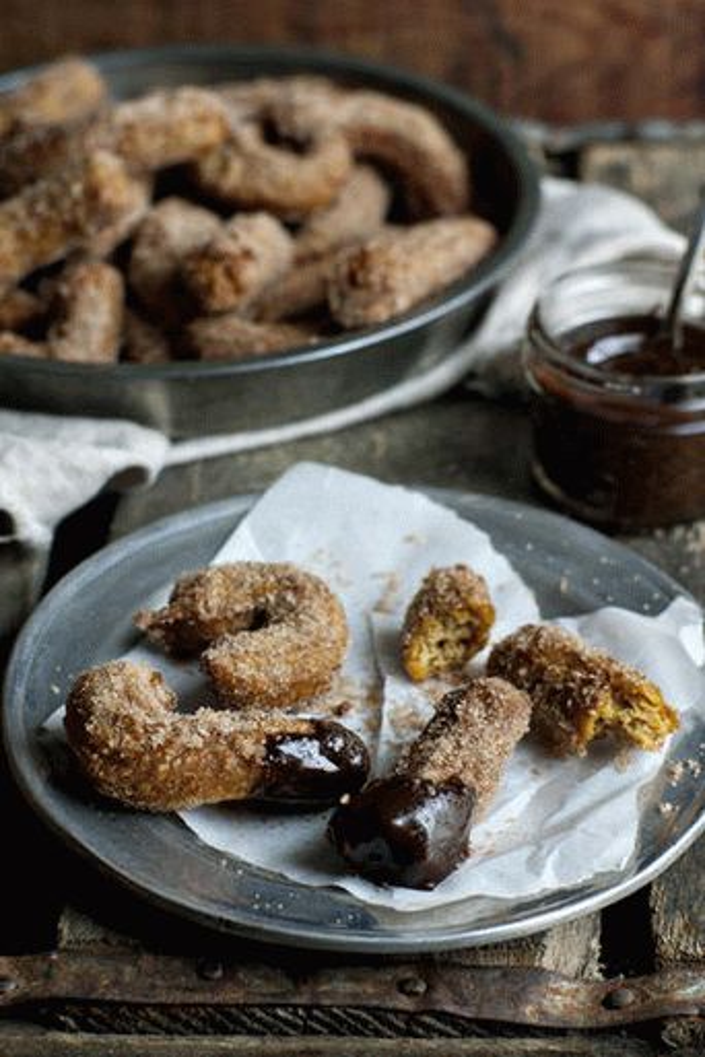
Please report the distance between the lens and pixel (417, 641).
about 31.9 in
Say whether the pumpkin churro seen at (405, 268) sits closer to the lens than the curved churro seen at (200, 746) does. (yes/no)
no
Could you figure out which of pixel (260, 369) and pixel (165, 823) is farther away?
pixel (260, 369)
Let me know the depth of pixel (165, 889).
about 28.7 in
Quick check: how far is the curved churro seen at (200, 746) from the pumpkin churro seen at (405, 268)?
about 10.7 in
